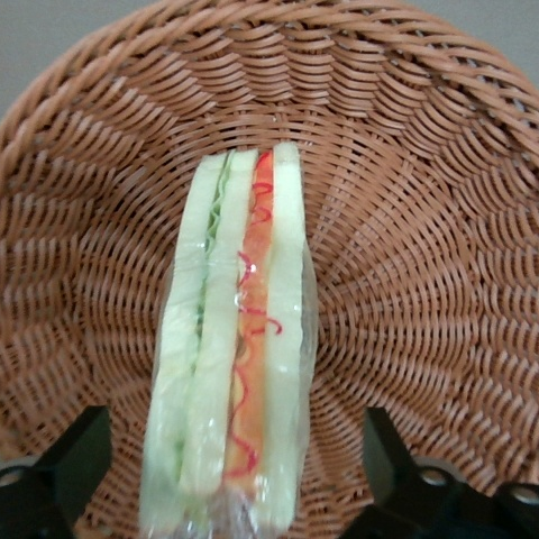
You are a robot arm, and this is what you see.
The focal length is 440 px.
Alignment to the basket at x=449, y=224, two components please: lateral and vertical. Round it.
10 centimetres right, 7 centimetres up
Hey, is the sandwich at x=236, y=359 within 1.4 centimetres of your fingertips right now? (yes/no)
No
How far away from the viewer does the basket at x=449, y=224 sit? Round it.
22 centimetres
